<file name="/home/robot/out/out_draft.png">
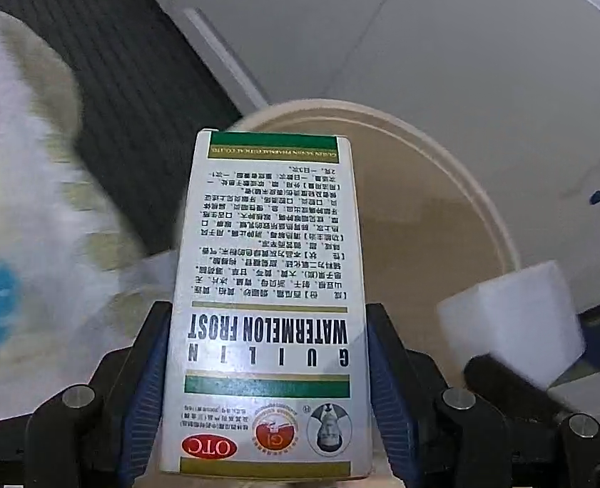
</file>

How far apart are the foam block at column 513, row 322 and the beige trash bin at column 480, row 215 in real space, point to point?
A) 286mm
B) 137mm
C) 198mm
C
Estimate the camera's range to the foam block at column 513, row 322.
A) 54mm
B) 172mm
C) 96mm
B
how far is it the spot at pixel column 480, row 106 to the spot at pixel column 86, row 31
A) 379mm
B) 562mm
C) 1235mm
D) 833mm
D
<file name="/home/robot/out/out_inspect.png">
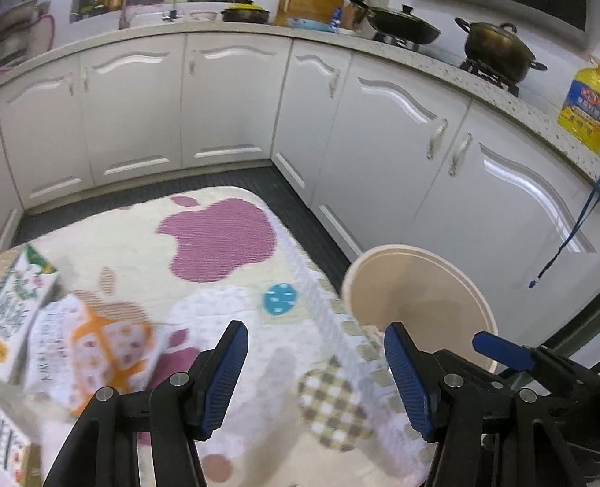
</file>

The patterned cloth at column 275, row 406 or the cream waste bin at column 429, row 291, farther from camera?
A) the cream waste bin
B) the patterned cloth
A
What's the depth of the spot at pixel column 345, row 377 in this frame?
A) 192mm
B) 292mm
A
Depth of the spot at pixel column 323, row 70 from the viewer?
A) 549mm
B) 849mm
B
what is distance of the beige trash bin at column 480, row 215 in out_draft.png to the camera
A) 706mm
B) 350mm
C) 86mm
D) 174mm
B
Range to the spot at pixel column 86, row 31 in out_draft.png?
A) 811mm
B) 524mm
A
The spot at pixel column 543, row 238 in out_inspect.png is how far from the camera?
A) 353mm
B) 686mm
A
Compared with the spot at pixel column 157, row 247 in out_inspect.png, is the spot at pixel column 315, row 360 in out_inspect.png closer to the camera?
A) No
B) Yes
B
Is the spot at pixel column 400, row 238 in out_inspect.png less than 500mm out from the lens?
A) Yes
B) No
B
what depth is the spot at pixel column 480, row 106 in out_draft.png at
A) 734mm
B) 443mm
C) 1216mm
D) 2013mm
B
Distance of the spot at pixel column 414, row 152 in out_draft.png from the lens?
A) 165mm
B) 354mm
B
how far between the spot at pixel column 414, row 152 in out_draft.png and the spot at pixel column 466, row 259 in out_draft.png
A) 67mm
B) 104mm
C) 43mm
B
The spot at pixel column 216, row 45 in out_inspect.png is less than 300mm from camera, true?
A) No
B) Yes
A
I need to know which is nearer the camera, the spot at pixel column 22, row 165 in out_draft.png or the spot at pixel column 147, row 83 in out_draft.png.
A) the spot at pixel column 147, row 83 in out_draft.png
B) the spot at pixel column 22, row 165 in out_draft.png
B
